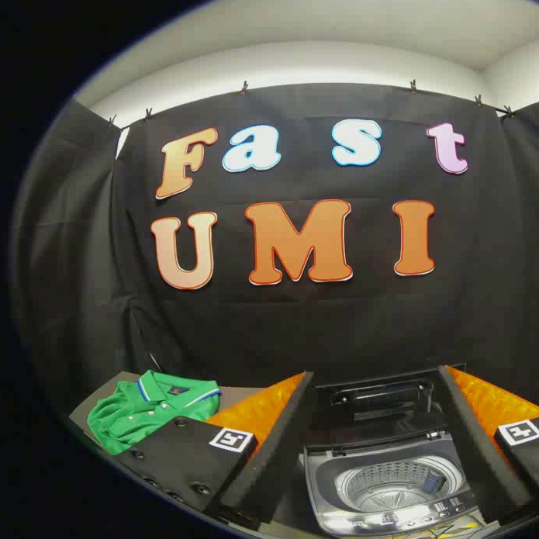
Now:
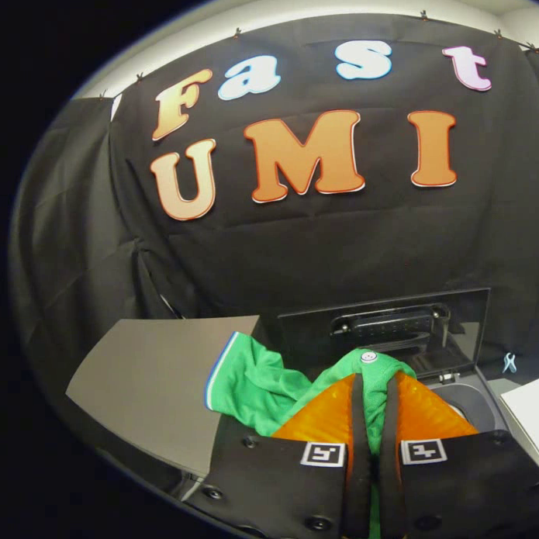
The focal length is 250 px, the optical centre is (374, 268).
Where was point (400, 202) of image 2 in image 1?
[383, 289]
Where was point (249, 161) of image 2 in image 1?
[248, 242]
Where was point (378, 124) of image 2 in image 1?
[366, 213]
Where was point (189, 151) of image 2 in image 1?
[191, 220]
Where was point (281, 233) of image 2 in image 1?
[274, 314]
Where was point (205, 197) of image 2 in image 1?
[203, 270]
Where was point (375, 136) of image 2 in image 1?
[363, 225]
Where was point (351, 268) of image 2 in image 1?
[338, 349]
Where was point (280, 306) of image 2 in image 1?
[268, 379]
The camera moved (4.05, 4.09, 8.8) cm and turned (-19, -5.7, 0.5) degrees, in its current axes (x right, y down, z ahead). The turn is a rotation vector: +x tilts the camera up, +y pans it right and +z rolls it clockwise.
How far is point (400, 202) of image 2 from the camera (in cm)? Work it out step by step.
Same point in image 1: (383, 289)
Lens distortion: too large to triangulate
Estimated depth ≈ 83.9 cm
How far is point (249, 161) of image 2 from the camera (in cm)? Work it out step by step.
Same point in image 1: (248, 242)
Lens distortion: too large to triangulate
Estimated depth ≈ 68.5 cm
